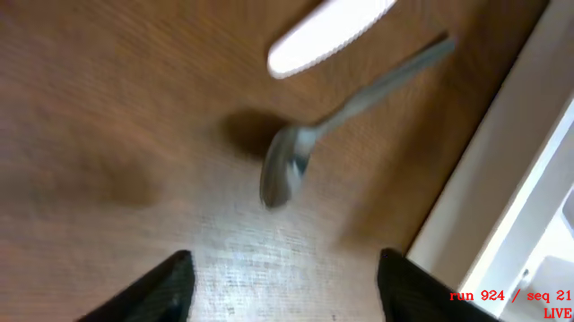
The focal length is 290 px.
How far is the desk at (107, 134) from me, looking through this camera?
9.1 centimetres
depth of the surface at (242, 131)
11.3 centimetres
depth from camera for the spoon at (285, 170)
11.0 centimetres
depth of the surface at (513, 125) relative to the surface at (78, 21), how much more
9.5 centimetres
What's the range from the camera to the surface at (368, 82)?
13.8 centimetres
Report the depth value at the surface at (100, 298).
10.6 centimetres
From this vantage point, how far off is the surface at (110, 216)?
9.9 centimetres
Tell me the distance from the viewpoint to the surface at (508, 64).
19.5 centimetres
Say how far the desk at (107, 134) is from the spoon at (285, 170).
6.0 centimetres
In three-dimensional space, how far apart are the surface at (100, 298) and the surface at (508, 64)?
26.3 centimetres
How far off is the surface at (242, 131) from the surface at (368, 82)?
6.6 centimetres
